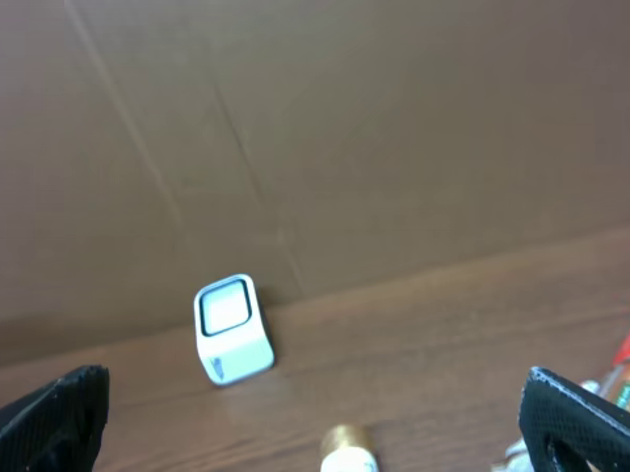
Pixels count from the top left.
The range from the camera to the point at x=360, y=235 is 62.7 cm.
Taking the point at x=326, y=273 as the reference, the point at x=99, y=342 is farther away by 12.6 cm.
Of the point at x=284, y=205 and the point at x=474, y=88, the one farther from the camera is the point at x=284, y=205.
The camera is separated from the point at x=188, y=379 by 60.0 cm.
The camera is separated from the point at x=285, y=98 by 54.7 cm.
